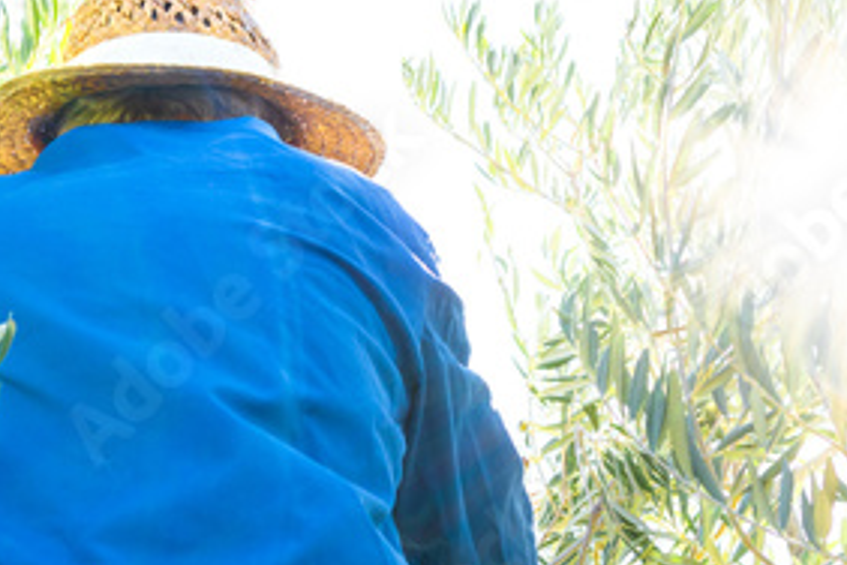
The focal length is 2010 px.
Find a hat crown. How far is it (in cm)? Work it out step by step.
Location: (166, 13)
Edges: (73, 16), (247, 10)
Apparent size = sqrt((247 - 73)^2 + (16 - 10)^2) = 174 px
True size: about 14.3 cm
Depth = focal length * true size / apparent size = 2010 * 14.3 / 174 = 165.2 cm
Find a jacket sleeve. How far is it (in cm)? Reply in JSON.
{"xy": [467, 512], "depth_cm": 139.9}
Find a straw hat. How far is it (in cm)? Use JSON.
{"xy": [160, 58], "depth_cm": 152.4}
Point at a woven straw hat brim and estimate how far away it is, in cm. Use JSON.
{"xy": [52, 88], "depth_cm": 156.4}
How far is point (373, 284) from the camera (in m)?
1.336
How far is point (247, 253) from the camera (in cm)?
129.8
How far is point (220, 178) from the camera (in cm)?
135.4
